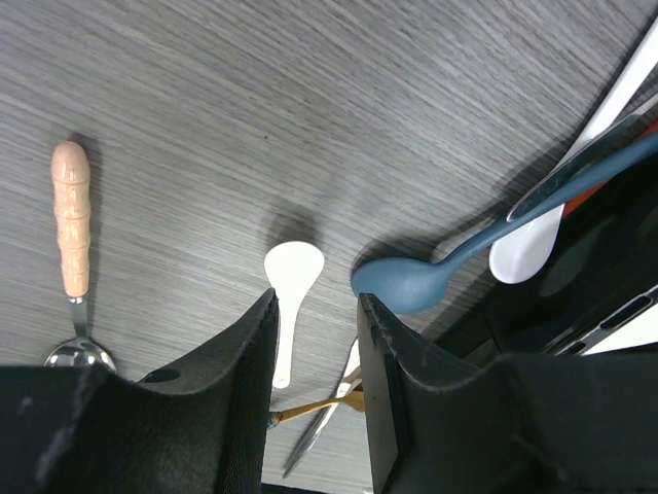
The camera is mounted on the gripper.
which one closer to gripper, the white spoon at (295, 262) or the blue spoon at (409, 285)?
white spoon
